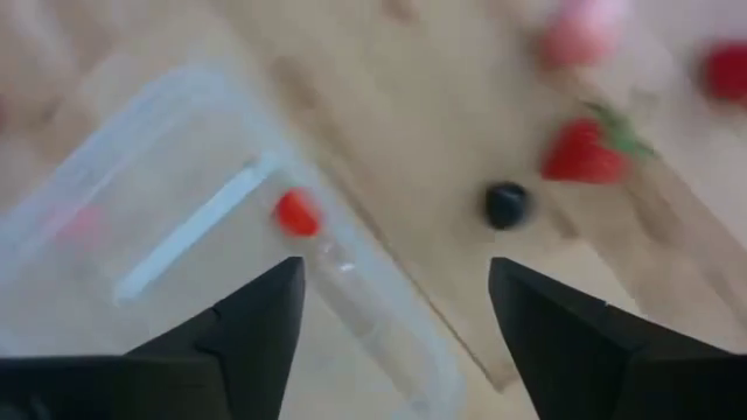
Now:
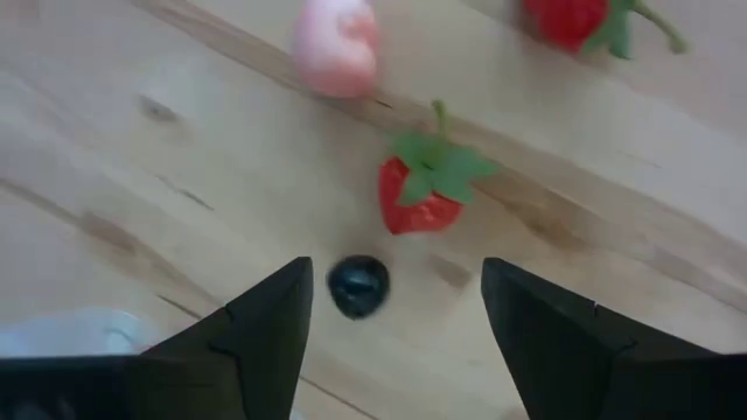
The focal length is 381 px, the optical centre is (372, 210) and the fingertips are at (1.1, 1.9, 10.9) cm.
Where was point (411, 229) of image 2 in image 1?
[571, 175]
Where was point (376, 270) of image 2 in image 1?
[525, 198]
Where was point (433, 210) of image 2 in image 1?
[611, 162]
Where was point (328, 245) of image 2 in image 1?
[484, 170]
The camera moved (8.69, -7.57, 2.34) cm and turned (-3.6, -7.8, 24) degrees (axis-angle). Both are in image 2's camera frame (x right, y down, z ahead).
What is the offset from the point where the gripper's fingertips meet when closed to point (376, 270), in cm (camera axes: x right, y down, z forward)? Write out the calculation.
Match in image 1: (525, 198)
Lens distortion: small
Corrected for the turn = (525, 198) rotated by (3.6, 7.8, -24) degrees = (564, 96)
Disparity in x = 564 - 376 = 188 px
Pixels from centre = 564 - 372 = 192 px
Depth = (focal length · move right - pixels from centre · move ahead) / disparity = (381 · 8.69 - 192 · 2.34) / 188 = (3310.89 - 449.28) / 188 = 2861.61 / 188 = 15.2 cm
Right of the camera = (x - centre x) · depth / focal length = (376 - 372) · 15.2 / 381 = 0.2 cm
Down from the camera = (y - centre y) · depth / focal length = (270 - 210) · 15.2 / 381 = 2.4 cm
From the fingertips = (right, down, depth) - fingertips = (0.2, 2.4, 15.2) - (1.1, 1.9, 10.9) = (-0.9, 0.5, 4.3) cm
Is that point where the fingertips would close? no
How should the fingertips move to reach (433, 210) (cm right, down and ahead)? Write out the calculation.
Match in image 1: (611, 162)
Lens distortion: small
Corrected for the turn = (611, 162) rotated by (3.6, 7.8, -24) degrees = (642, 16)
Disparity in x = 642 - 433 = 209 px
Pixels from centre = 642 - 372 = 270 px
Depth = (focal length · move right - pixels from centre · move ahead) / disparity = (381 · 8.69 - 270 · 2.34) / 209 = (3310.89 - 631.8) / 209 = 2679.09 / 209 = 12.8 cm
Right of the camera = (x - centre x) · depth / focal length = (433 - 372) · 12.8 / 381 = 2.0 cm
Down from the camera = (y - centre y) · depth / focal length = (210 - 210) · 12.8 / 381 = 0.0 cm
From the fingertips = (right, down, depth) - fingertips = (2.0, 0.0, 12.8) - (1.1, 1.9, 10.9) = (0.9, -1.9, 1.9) cm
Is that point where the fingertips would close? no
